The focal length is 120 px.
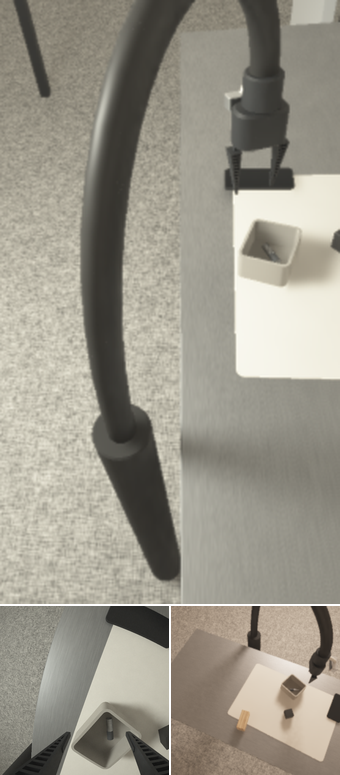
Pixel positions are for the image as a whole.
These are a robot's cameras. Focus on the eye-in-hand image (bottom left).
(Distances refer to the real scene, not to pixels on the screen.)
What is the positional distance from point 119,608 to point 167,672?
6.95 inches

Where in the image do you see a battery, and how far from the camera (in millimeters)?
(109, 728), 246 millimeters

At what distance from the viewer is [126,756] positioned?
269mm

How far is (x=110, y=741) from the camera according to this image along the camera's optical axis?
0.265m

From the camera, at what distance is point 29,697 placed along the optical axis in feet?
3.872

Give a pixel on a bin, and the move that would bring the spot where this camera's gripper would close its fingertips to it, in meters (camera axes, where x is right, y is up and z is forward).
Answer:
(98, 738), offset (0.015, -0.062, 0.137)

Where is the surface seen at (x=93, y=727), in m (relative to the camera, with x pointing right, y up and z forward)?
(0.019, -0.082, 0.265)

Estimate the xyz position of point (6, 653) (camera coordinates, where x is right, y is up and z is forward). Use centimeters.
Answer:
(-87.8, 40.5, 115.5)

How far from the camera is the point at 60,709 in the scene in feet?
0.898

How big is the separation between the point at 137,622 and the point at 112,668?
117 mm

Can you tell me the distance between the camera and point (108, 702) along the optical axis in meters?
0.256

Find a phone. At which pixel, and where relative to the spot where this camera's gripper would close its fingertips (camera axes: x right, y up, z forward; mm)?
(143,623), offset (107, 192, 86)

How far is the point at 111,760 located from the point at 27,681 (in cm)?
114.6

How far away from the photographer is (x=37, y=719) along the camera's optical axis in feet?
0.934

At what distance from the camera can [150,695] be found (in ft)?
0.797

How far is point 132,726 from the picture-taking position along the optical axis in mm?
206
